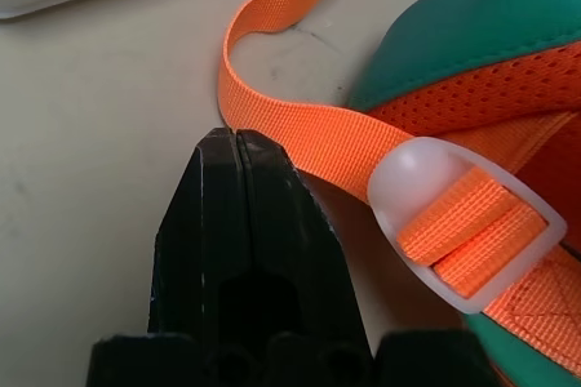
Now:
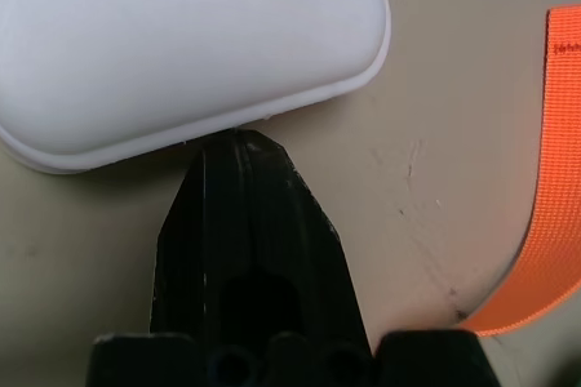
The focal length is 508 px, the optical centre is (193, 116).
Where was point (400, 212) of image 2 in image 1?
out of view
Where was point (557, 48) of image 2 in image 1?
out of view
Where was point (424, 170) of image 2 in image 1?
out of view
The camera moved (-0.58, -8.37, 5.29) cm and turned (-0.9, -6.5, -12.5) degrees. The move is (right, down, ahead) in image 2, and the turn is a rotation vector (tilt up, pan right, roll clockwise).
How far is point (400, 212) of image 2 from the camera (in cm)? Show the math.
Match in image 1: out of view, so can't triangulate
Estimated depth ≈ 13.4 cm
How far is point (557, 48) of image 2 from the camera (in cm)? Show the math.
Match in image 1: out of view, so can't triangulate
Estimated depth ≈ 15.9 cm
